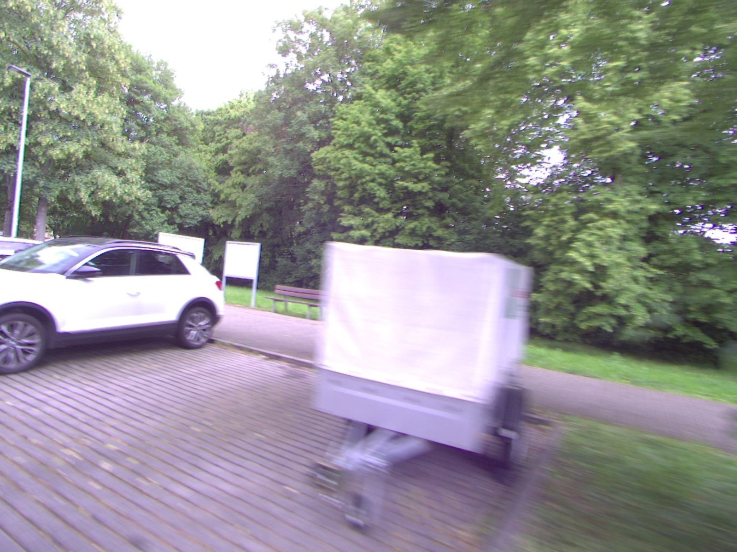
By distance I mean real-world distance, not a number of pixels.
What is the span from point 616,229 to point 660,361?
16.3 feet

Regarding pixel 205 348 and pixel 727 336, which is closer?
pixel 205 348

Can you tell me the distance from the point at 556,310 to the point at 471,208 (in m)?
8.24

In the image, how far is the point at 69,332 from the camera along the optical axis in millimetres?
5218

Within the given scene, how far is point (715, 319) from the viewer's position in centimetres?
1283

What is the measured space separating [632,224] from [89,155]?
2543cm

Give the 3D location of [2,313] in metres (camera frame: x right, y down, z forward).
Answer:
(-4.12, 0.41, 4.90)

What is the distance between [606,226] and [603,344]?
19.1 ft

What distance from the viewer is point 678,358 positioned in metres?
14.6

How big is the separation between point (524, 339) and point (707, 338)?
10.8 metres

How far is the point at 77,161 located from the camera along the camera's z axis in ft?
75.4

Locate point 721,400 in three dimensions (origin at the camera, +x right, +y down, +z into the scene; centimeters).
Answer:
(554, 189, 743)

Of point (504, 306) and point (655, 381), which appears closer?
point (504, 306)

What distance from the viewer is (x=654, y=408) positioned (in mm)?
6216

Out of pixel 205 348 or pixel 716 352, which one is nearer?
pixel 205 348

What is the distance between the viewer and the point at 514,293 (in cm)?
365

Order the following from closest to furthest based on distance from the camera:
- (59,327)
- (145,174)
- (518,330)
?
(518,330) < (59,327) < (145,174)

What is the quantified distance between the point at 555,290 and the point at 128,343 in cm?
1043

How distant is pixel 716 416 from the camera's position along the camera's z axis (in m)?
6.21

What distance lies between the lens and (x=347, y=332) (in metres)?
3.13

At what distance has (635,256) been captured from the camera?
11.7m

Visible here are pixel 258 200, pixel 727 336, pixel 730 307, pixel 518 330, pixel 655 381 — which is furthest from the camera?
pixel 258 200

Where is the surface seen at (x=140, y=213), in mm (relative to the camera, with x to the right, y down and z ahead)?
(-15134, -4010, 29456)
